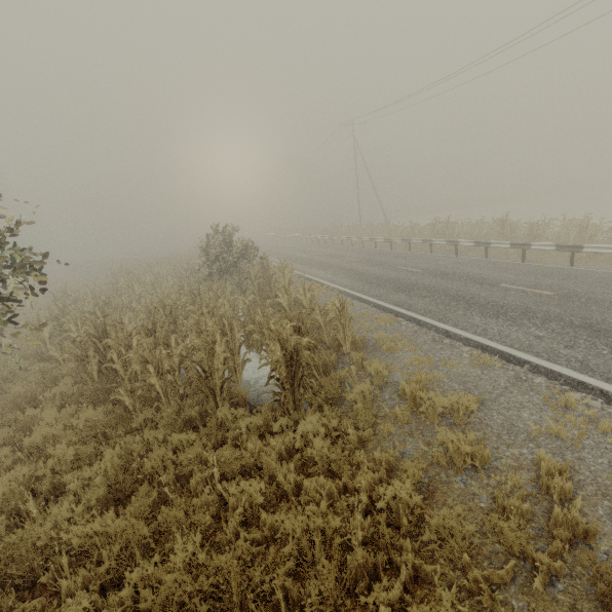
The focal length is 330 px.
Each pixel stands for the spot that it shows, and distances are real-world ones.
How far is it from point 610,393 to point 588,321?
2904 mm

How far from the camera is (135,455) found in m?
5.67

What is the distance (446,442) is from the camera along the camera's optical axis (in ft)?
15.5

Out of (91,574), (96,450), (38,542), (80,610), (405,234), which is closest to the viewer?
(80,610)

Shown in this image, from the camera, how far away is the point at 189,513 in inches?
166

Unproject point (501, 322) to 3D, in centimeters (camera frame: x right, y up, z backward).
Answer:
(490, -42, -810)

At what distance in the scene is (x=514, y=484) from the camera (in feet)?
13.0

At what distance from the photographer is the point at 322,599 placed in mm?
3022

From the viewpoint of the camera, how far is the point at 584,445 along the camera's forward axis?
14.3 feet

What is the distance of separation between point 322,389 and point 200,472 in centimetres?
261

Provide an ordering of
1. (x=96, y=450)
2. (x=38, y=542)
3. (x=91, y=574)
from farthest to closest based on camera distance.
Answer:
(x=96, y=450)
(x=38, y=542)
(x=91, y=574)

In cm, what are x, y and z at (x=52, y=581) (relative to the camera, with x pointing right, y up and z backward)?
(-298, -325, -392)

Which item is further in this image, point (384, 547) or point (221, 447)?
point (221, 447)

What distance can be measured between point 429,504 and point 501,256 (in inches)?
623

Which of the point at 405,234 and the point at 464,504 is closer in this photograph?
the point at 464,504

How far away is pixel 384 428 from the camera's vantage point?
527 centimetres

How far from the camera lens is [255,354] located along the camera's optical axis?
1004 cm

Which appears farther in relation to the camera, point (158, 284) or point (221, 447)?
point (158, 284)
